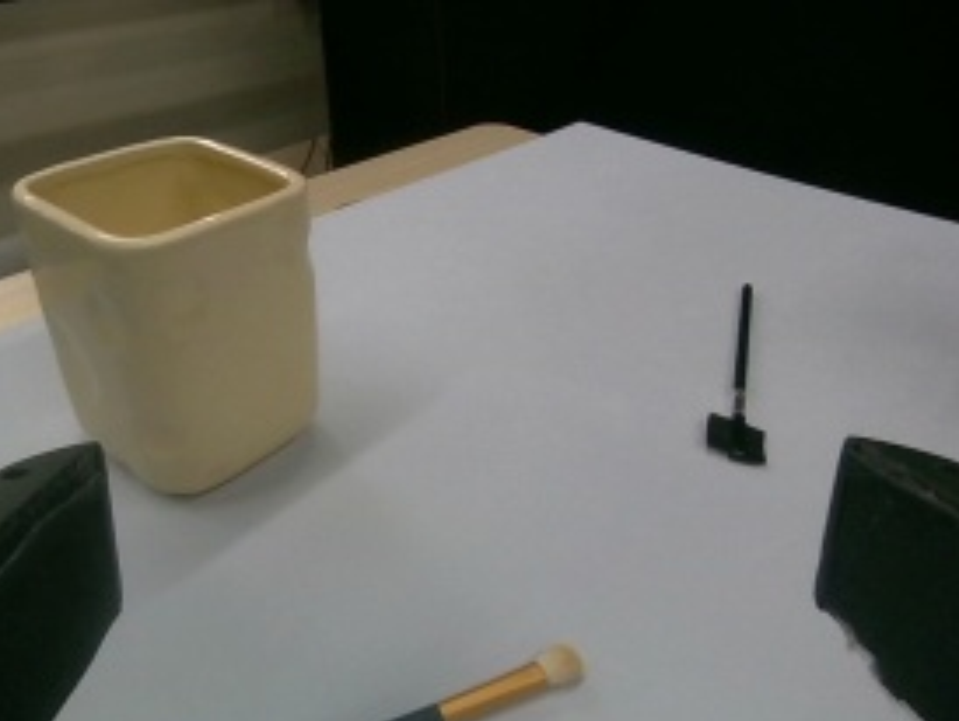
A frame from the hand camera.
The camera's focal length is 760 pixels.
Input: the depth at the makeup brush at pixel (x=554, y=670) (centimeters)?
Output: 23.2 cm.
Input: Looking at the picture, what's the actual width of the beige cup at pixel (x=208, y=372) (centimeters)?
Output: 9.8 cm.
